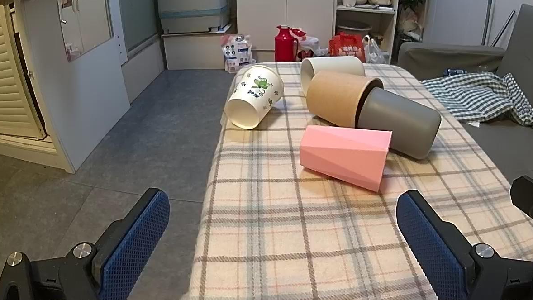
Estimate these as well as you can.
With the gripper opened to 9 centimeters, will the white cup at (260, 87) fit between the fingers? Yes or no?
yes
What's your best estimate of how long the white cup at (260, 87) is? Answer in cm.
That's around 10.0 centimeters.
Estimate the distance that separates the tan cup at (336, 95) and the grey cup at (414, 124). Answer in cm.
11.3 centimeters or so.
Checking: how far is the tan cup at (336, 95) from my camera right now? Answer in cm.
Maybe 37.3 centimeters.
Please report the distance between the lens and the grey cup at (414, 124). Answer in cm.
The depth is 30.9 centimeters.
